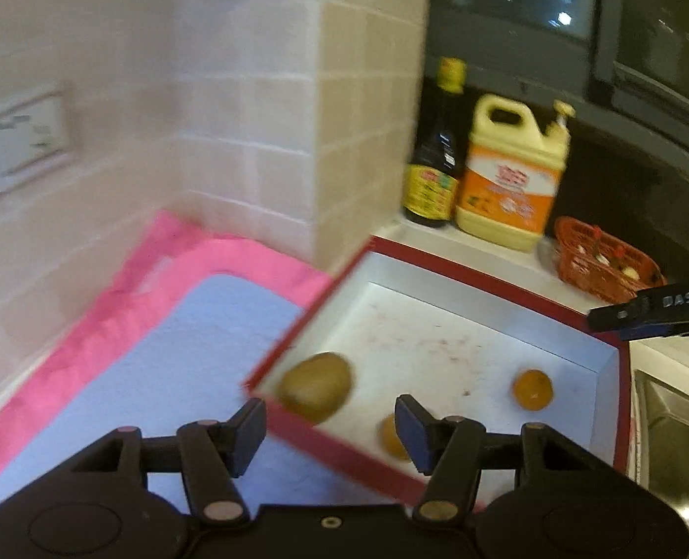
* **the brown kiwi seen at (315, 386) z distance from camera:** 28.1 centimeters
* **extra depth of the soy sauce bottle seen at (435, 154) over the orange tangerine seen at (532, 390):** 22.7 centimeters
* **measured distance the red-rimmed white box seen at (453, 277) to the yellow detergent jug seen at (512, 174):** 23.3 centimeters
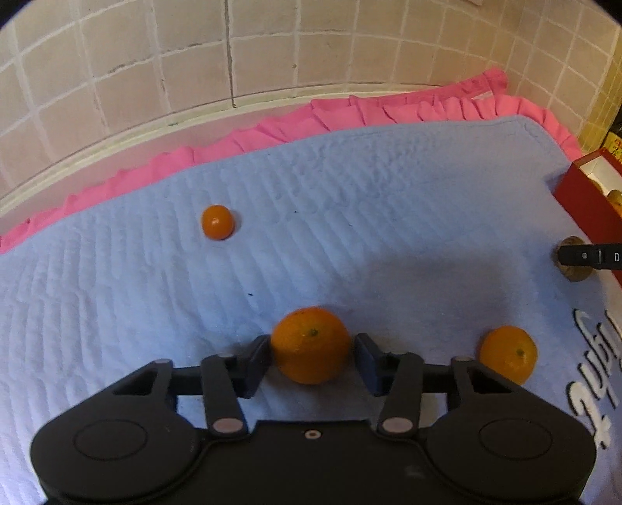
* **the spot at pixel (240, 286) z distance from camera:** 18.3 centimeters
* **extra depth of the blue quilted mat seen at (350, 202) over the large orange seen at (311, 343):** 9.8 centimeters
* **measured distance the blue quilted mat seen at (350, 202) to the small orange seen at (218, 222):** 10.7 centimeters
